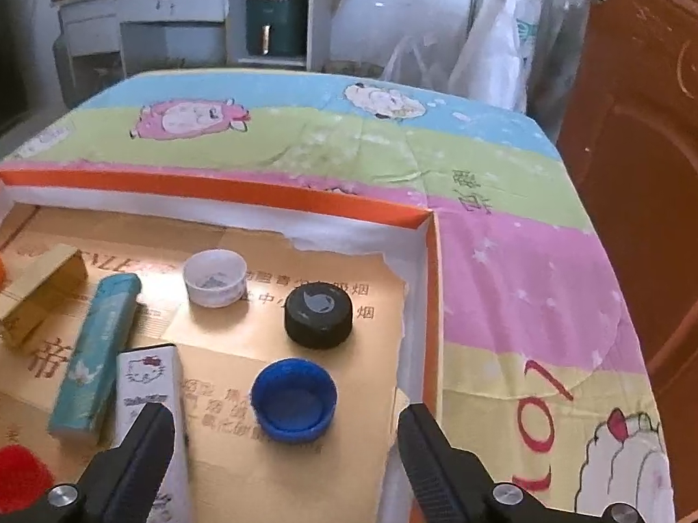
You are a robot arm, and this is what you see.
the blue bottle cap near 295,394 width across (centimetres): 3.0
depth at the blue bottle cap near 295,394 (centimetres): 15.3
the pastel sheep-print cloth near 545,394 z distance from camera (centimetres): 16.5
